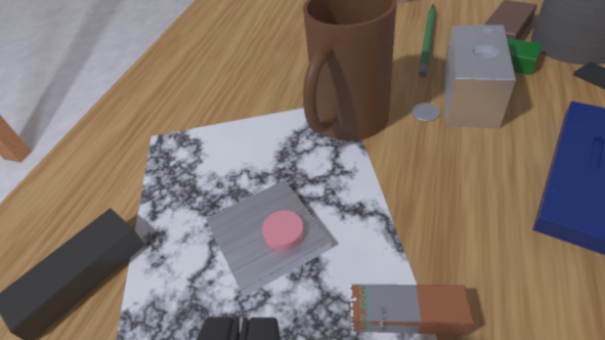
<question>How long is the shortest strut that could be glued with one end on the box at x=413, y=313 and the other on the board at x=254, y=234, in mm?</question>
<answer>37</answer>
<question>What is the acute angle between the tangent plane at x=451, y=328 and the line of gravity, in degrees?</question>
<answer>0</answer>
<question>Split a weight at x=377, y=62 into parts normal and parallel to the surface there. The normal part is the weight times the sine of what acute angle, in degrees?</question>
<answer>0</answer>
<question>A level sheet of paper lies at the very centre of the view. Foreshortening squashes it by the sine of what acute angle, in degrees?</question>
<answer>47</answer>
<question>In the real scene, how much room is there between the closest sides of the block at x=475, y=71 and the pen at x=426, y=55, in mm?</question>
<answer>16</answer>
